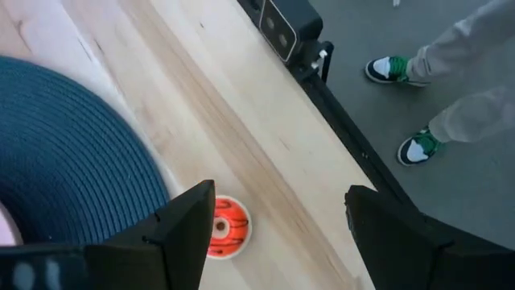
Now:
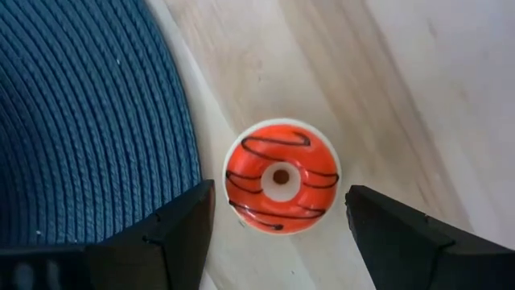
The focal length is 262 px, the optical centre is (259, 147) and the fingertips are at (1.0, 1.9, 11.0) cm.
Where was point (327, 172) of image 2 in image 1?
[241, 219]
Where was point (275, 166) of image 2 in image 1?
[216, 220]
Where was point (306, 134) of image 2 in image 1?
[229, 201]
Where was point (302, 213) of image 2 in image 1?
[232, 242]
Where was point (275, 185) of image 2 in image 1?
[217, 231]
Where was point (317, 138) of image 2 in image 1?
[234, 202]
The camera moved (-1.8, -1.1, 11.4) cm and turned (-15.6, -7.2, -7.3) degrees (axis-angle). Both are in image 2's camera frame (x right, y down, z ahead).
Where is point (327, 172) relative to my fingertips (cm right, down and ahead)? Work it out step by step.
Match in image 1: (241, 219)
Lens distortion: small
Without the rotation = (241, 219) rotated by (15.6, 7.2, 7.3) degrees = (270, 145)
Shift in x = 270 - 327 = -57 px
Pixels from centre = 270 - 259 = 11 px
Depth = (focal length × move right - pixels from centre × move ahead) / shift = (262 × (-1.8) - 11 × 11.4) / (-57) = (-471.6 - 125.4) / (-57) = -597 / (-57) = 10.5 cm
Right of the camera = (x - centre x) × depth / focal length = (327 - 259) × 10.5 / 262 = 2.7 cm
Down from the camera = (y - centre y) × depth / focal length = (172 - 147) × 10.5 / 262 = 1.0 cm
Offset = (right, down, depth) - fingertips = (2.7, 1.0, 10.5) - (1.0, 1.9, 11.0) = (1.7, -0.9, -0.5) cm
Between the fingers? yes
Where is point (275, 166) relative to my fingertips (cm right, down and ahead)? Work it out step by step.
Match in image 1: (216, 220)
Lens distortion: small
Without the rotation = (216, 220) rotated by (15.6, 7.2, 7.3) degrees = (246, 143)
Shift in x = 246 - 275 = -29 px
Pixels from centre = 246 - 259 = -13 px
Depth = (focal length × move right - pixels from centre × move ahead) / shift = (262 × (-1.8) - (-13) × 11.4) / (-29) = (-471.6 - (-148.2)) / (-29) = -323.4 / (-29) = 11.2 cm
Right of the camera = (x - centre x) × depth / focal length = (275 - 259) × 11.2 / 262 = 0.7 cm
Down from the camera = (y - centre y) × depth / focal length = (166 - 147) × 11.2 / 262 = 0.8 cm
Offset = (right, down, depth) - fingertips = (0.7, 0.8, 11.2) - (1.0, 1.9, 11.0) = (-0.3, -1.1, 0.2) cm
Between the fingers? maybe
